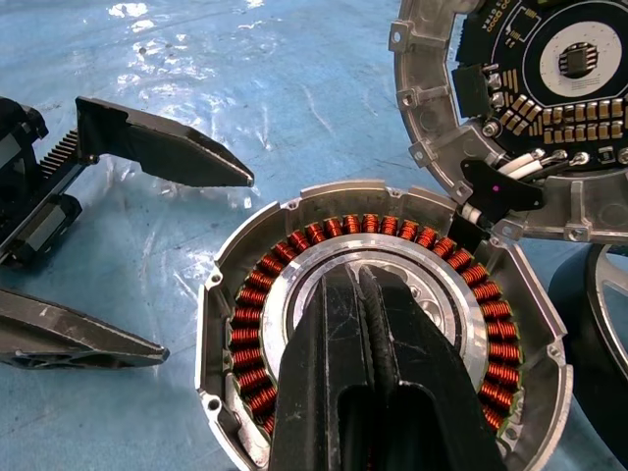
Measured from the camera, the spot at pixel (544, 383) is 94mm away.
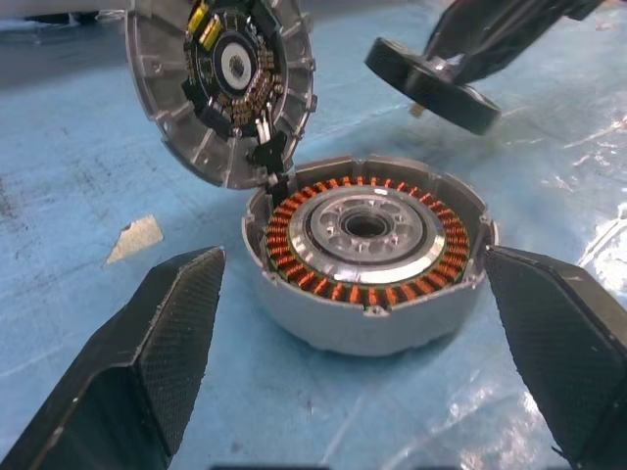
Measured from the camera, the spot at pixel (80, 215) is 203mm away.
